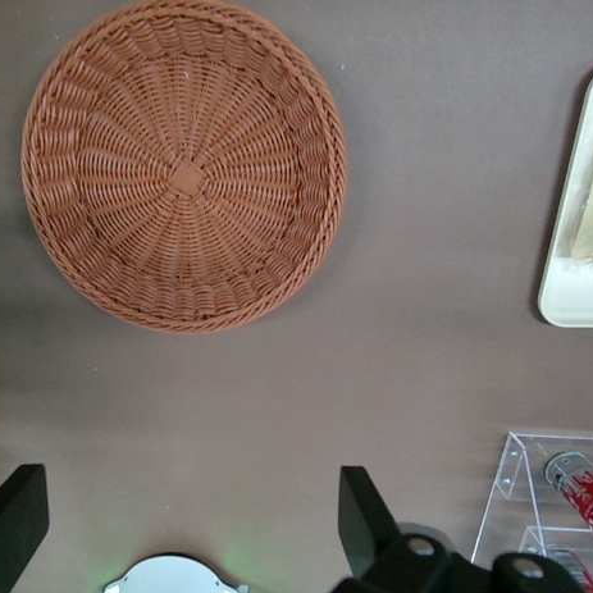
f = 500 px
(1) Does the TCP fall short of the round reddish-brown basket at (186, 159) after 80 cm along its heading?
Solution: nope
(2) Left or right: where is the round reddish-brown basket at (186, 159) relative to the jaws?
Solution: left
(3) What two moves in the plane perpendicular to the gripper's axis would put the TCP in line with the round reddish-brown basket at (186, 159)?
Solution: left 3.2 cm, then up 14.7 cm
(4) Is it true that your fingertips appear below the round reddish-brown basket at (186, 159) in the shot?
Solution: yep
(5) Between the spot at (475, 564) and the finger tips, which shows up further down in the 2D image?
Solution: the spot at (475, 564)
